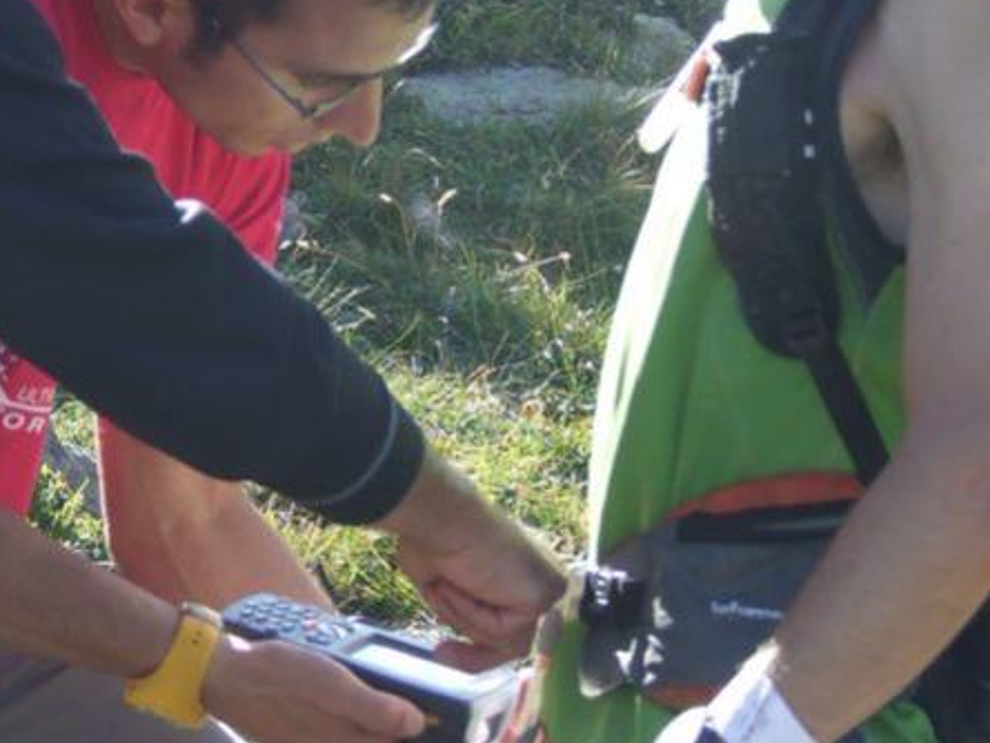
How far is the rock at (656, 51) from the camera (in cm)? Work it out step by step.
Endpoints: (627, 40), (698, 40)
True span ≈ 23.4 cm
Span in the image = 698 - 627 = 71 px
Focal length ≈ 2570 px
Depth = focal length × true span / span in the image = 2570 × 23.4 / 71 = 847.0 cm
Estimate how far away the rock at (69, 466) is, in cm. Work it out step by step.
Endpoints: (50, 429), (97, 513)
True span ≈ 20.8 cm
Span in the image = √((97 - 50)² + (513 - 429)²) = 96 px
Depth = focal length × true span / span in the image = 2570 × 20.8 / 96 = 556.8 cm
